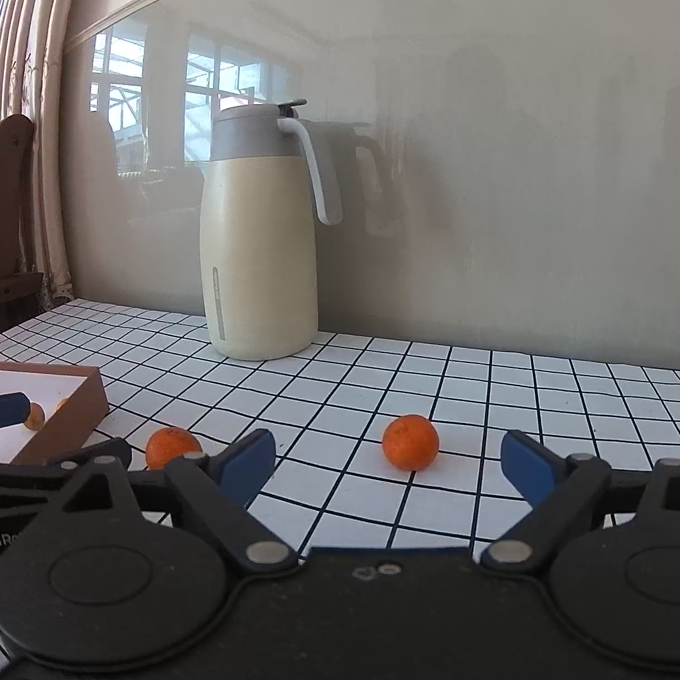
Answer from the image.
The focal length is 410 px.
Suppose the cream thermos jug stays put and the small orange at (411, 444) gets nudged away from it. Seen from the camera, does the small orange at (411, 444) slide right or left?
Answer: right
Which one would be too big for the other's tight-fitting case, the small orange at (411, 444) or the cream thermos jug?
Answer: the cream thermos jug
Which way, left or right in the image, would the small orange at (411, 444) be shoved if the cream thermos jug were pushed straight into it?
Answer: right
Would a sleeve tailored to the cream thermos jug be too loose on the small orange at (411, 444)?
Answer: yes
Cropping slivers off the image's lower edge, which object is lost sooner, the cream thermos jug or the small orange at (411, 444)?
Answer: the small orange
